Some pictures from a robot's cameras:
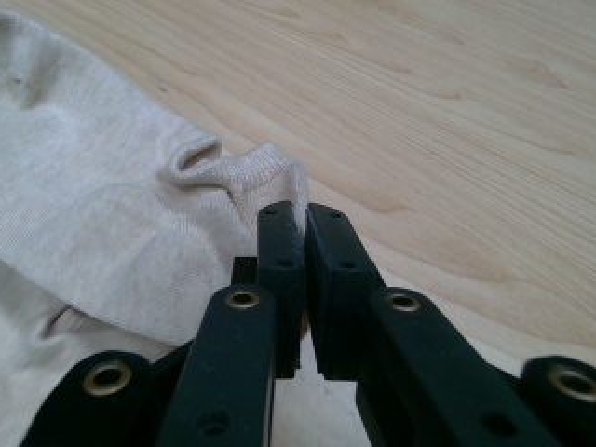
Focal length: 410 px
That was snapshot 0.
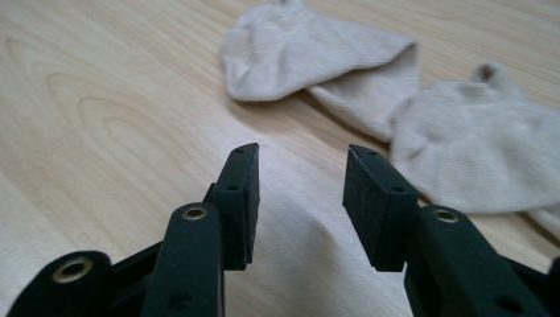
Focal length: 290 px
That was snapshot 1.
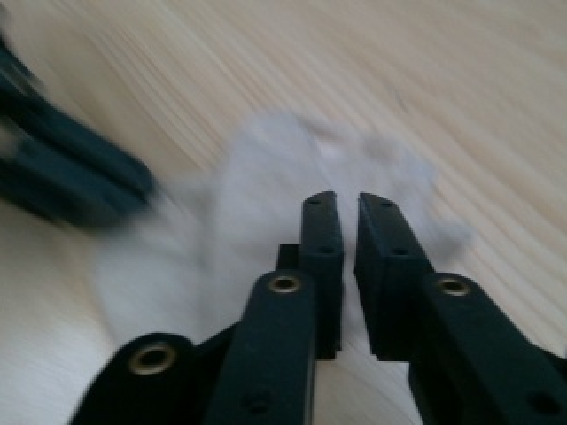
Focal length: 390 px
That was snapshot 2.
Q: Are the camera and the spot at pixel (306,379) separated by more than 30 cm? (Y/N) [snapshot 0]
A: N
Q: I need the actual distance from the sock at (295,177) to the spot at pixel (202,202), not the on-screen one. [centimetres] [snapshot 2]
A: 3.5
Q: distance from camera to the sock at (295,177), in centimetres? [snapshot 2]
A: 13.9
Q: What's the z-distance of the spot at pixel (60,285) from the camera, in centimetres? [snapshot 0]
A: 10.6
